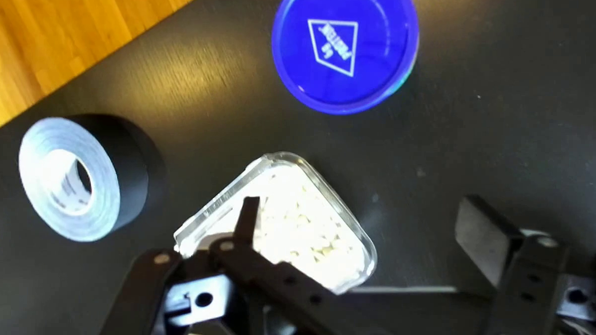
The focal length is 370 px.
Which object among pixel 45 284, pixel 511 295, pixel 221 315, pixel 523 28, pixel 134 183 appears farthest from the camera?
pixel 45 284

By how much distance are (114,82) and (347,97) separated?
0.999ft

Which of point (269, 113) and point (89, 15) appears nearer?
point (269, 113)

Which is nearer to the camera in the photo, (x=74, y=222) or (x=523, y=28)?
(x=523, y=28)

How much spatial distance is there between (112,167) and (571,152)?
44.8 cm

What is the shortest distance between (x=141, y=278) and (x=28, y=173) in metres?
0.455

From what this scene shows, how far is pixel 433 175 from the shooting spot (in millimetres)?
345

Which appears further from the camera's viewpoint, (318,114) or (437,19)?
(318,114)

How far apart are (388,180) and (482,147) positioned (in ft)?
0.286

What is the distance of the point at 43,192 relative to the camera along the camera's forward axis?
0.449 metres

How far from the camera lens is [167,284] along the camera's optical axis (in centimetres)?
9.9

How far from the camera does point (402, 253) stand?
1.230 feet

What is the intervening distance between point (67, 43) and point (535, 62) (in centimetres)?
142.6

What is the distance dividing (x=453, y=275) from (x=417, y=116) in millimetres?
162

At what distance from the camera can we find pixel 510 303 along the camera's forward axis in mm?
83

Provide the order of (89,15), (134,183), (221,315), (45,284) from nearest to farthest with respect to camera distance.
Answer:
(221,315)
(134,183)
(45,284)
(89,15)

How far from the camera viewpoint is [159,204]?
46.4 centimetres

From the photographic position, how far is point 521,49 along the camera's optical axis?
298 mm

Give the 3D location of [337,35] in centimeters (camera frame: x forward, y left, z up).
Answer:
(27.4, -2.9, 9.9)

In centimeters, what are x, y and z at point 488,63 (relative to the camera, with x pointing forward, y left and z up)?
(30.7, -15.9, 8.7)

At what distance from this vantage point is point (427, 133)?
33.7 cm

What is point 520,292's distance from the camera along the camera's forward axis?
0.088m

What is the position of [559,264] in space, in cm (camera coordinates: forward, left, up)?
(10.5, -7.4, -2.8)
